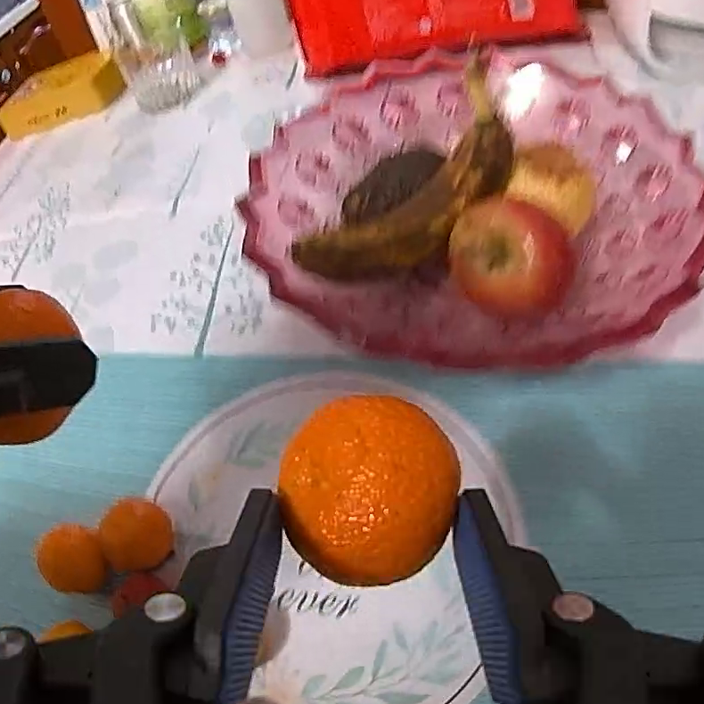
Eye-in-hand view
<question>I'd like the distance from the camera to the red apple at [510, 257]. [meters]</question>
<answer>0.248 meters.</answer>
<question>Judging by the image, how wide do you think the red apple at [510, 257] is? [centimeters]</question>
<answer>6.4 centimeters.</answer>
